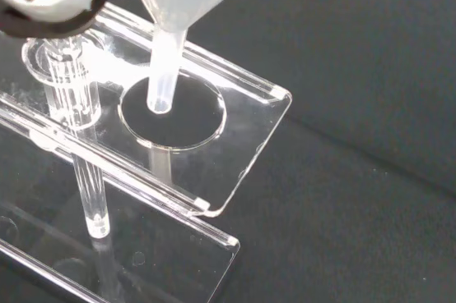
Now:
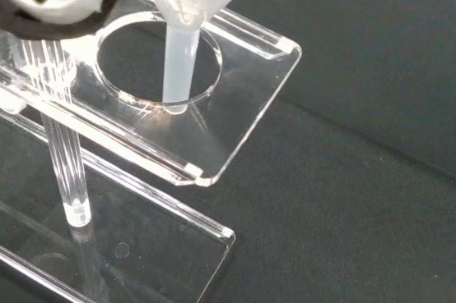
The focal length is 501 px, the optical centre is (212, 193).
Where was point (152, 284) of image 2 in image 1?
[166, 289]
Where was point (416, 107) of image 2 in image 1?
[408, 120]
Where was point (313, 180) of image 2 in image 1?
[311, 191]
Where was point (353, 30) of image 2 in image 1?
[349, 48]
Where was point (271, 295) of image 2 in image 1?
[273, 298]
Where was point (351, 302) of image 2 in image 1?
out of view
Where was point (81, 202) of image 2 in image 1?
[102, 217]
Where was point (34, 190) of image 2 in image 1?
[58, 204]
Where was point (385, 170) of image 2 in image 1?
[378, 181]
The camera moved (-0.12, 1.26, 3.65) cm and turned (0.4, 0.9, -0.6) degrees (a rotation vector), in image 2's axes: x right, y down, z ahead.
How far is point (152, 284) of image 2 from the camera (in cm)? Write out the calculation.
Same point in image 1: (166, 289)
Lens distortion: small
Corrected for the turn = (166, 289) rotated by (-0.4, -0.9, 0.6) degrees = (157, 292)
Disparity in y = 292 - 284 = 8 px, too small to triangulate
Depth ≈ 33.3 cm
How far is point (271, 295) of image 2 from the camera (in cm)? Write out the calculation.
Same point in image 1: (273, 298)
Lens distortion: small
Corrected for the turn = (273, 298) rotated by (-0.4, -0.9, 0.6) degrees = (264, 302)
Disparity in x = 264 - 271 = -7 px, too small to triangulate
Depth ≈ 34.1 cm
